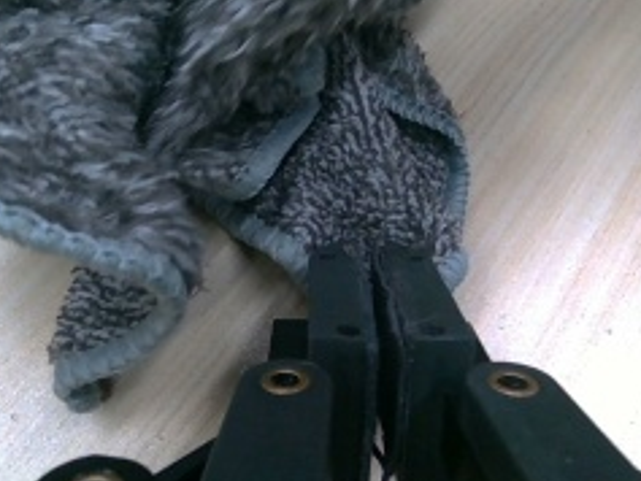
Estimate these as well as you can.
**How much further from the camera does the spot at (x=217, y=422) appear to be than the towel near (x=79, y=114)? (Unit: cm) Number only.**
3.3

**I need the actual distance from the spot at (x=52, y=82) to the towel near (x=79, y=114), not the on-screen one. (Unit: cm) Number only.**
0.6

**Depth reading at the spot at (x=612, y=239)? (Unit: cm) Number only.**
12.7

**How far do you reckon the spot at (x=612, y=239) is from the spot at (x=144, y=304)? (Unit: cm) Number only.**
9.8

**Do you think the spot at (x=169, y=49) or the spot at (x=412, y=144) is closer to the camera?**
spot at (x=169, y=49)

